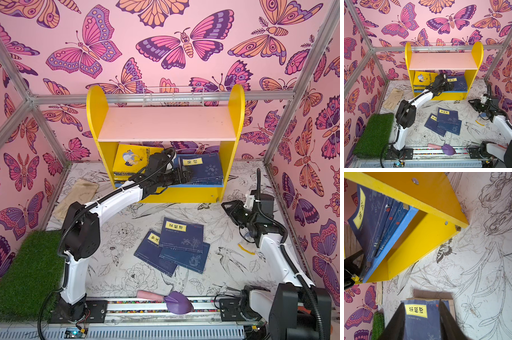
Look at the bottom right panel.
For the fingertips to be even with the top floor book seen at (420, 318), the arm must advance 4 in.
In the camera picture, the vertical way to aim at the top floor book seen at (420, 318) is down.
